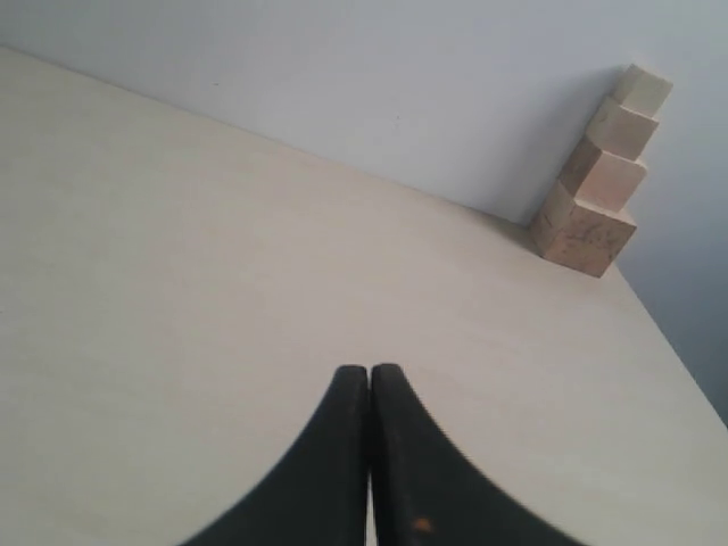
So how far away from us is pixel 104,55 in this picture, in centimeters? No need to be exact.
64 centimeters.
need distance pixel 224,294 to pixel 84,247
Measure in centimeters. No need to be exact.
10 centimeters.
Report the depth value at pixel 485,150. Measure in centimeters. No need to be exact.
68 centimeters.
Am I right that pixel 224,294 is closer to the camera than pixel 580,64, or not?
Yes.
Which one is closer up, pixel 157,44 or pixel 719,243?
Pixel 157,44.
